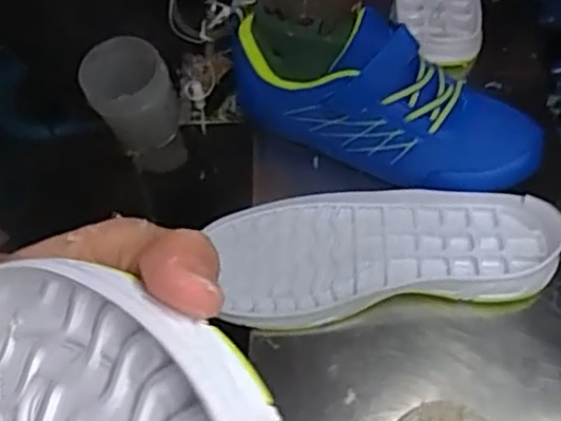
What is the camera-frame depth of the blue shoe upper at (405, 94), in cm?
50.4
